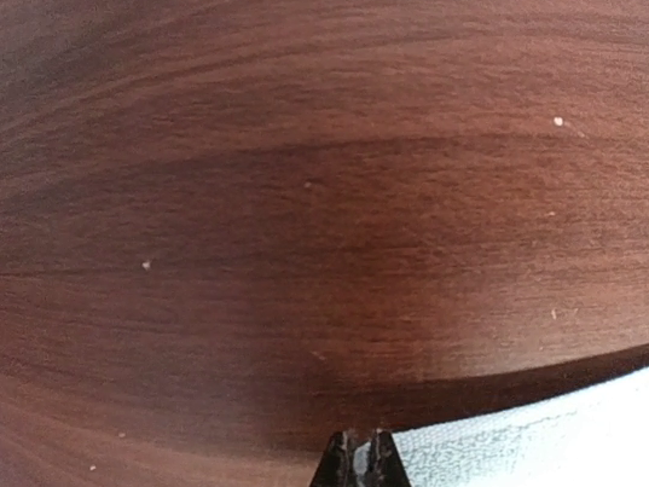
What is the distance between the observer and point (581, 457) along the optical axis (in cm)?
9.5

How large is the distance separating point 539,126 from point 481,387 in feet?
0.251

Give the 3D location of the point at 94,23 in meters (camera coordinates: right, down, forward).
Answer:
(-0.088, -0.081, 0.121)

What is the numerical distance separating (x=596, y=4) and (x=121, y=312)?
0.610 ft

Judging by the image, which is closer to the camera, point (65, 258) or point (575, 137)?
point (575, 137)

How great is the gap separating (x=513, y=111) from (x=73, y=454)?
0.641 ft

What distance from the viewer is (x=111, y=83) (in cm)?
12.0

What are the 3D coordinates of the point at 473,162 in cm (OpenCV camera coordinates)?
(4.0, -2.2, 10.4)

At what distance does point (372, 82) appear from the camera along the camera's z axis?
108mm

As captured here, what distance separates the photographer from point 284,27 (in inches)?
4.37

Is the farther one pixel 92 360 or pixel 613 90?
pixel 92 360

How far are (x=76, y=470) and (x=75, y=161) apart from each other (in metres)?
0.118

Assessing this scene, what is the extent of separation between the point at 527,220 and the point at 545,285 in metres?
0.019

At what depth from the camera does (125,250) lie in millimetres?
119

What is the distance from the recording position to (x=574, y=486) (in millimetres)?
95

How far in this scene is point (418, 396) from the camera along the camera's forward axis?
0.107m

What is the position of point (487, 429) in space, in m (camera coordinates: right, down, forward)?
(0.045, 0.052, 0.099)

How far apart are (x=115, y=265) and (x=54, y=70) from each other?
0.267 ft

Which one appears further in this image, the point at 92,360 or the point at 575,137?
the point at 92,360

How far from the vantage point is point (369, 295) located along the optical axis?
108 millimetres

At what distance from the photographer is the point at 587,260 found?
3.92 inches
